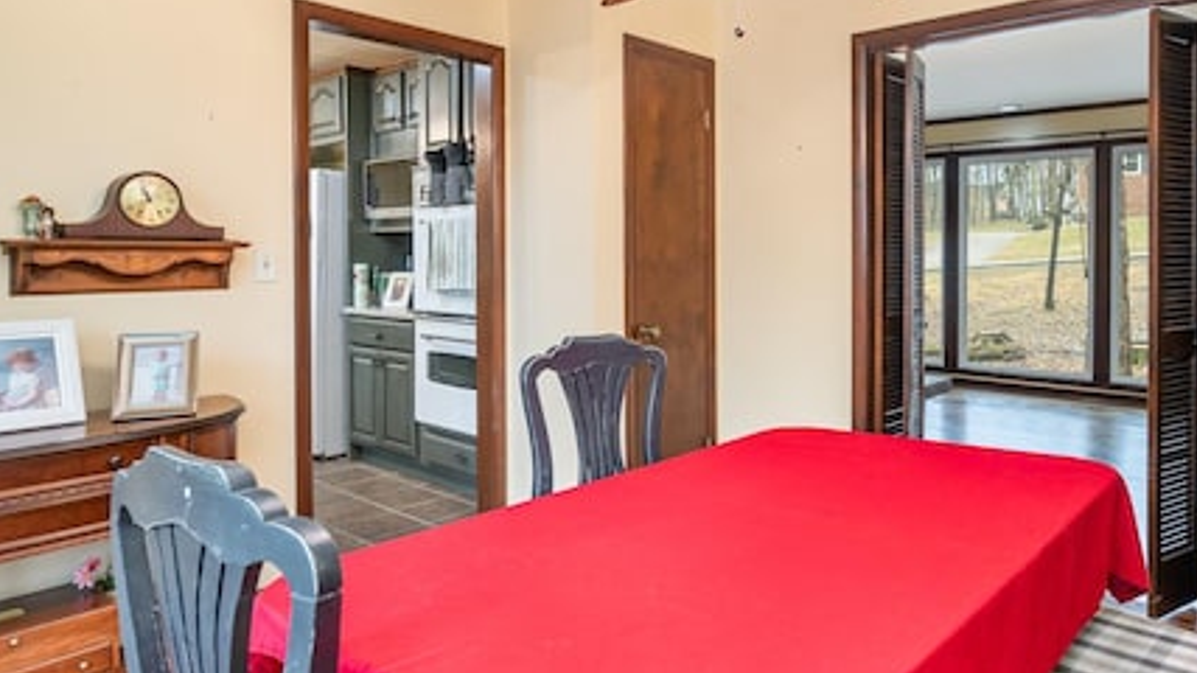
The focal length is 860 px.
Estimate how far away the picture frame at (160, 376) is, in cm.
248.4
